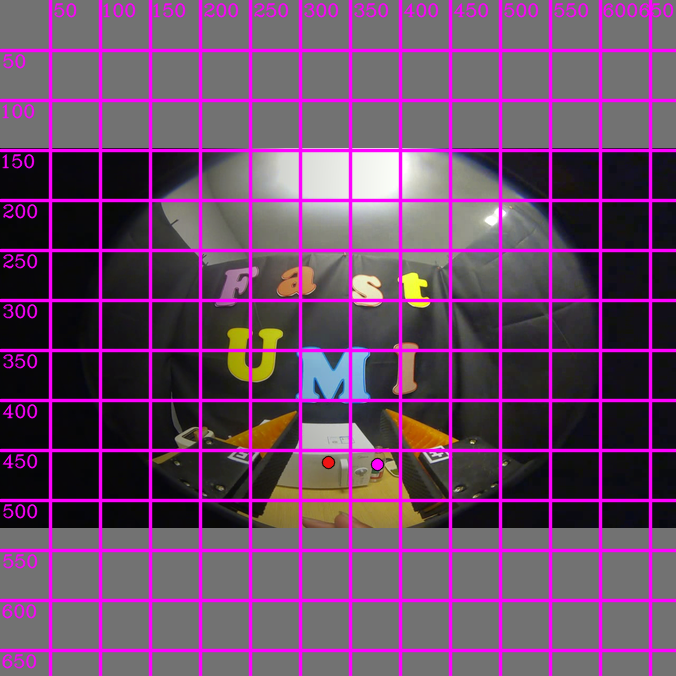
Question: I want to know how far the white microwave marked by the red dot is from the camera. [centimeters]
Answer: 39.1

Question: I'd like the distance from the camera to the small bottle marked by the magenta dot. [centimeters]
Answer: 42.0

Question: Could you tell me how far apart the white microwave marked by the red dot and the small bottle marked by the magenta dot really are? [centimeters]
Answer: 16.2

